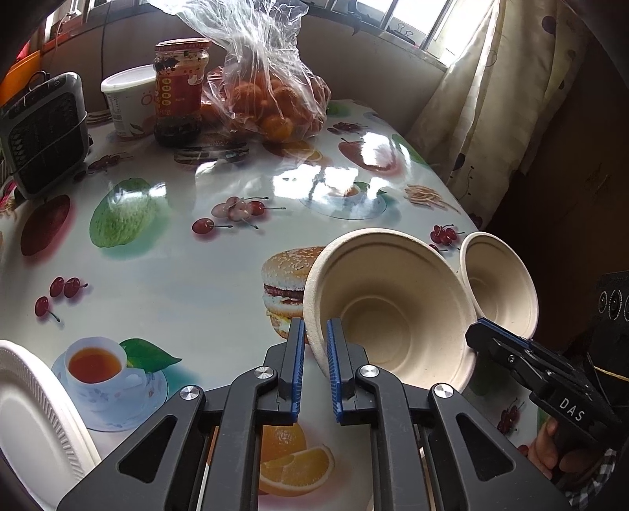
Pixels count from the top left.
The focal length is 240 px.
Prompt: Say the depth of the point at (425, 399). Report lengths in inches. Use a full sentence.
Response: In this image, the depth of the point at (425, 399) is roughly 2.5 in.

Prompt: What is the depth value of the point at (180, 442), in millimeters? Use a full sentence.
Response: The camera is separated from the point at (180, 442) by 43 mm.

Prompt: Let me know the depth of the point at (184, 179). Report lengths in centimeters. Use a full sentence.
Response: In this image, the depth of the point at (184, 179) is roughly 21.3 cm.

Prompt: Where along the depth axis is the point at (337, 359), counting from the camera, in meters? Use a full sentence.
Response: The depth of the point at (337, 359) is 0.086 m.

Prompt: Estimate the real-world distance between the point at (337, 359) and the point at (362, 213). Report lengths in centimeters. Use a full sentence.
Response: The estimated distance from the point at (362, 213) to the point at (337, 359) is 19.9 cm.

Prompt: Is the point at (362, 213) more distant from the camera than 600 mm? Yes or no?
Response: No

